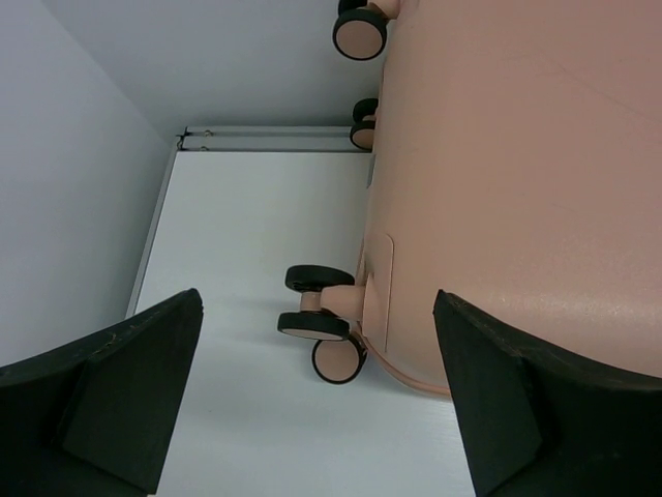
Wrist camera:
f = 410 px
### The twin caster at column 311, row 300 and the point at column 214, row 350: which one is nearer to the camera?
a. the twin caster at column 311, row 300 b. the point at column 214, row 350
a

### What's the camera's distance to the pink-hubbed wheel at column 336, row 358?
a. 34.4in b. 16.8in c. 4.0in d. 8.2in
b

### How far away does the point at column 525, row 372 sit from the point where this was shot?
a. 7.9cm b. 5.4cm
a

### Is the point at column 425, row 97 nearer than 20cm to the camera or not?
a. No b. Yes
a

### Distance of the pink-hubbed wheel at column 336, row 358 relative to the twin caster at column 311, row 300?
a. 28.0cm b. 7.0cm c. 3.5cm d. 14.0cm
d

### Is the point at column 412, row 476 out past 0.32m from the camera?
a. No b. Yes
b

